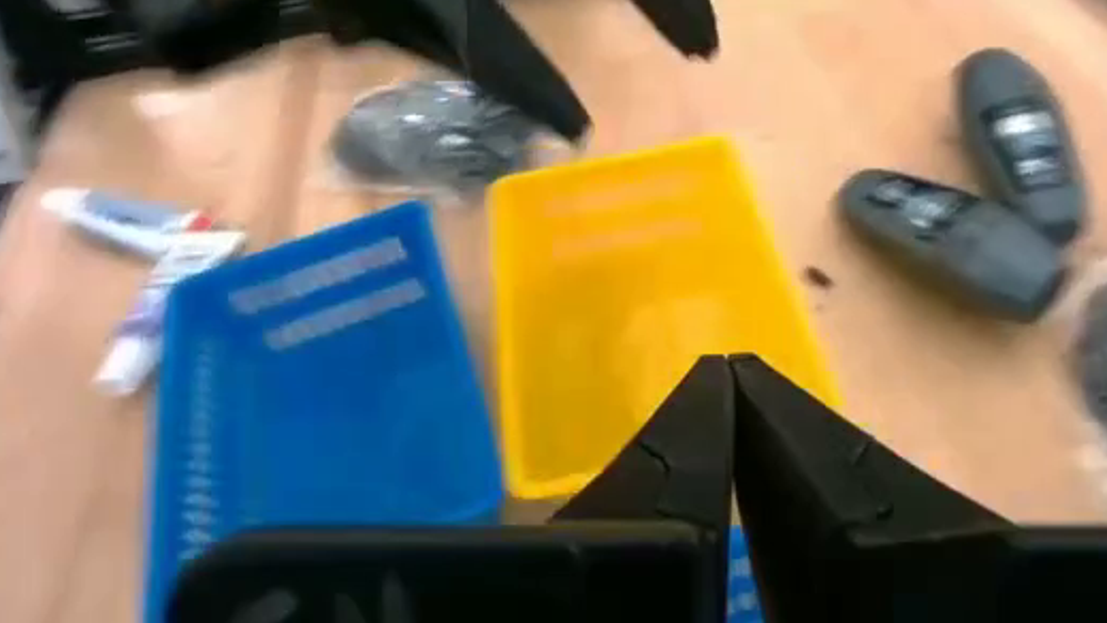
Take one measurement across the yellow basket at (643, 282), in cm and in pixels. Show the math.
True size ≈ 11.3 cm
Opposite edges: (498, 349), (775, 256)
Apparent size = √((775 − 498)² + (349 − 256)²) = 292 px
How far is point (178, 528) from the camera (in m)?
0.231
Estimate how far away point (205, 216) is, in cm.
39.9
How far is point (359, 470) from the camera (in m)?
0.291
